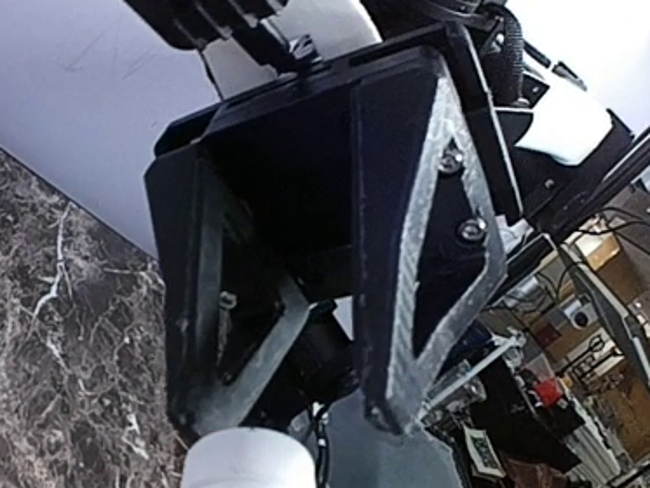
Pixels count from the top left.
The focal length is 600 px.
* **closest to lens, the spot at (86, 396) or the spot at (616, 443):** spot at (86, 396)
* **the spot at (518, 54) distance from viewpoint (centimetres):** 24.8
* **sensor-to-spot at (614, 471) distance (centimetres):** 357.2
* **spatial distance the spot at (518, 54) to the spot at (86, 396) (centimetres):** 39.6
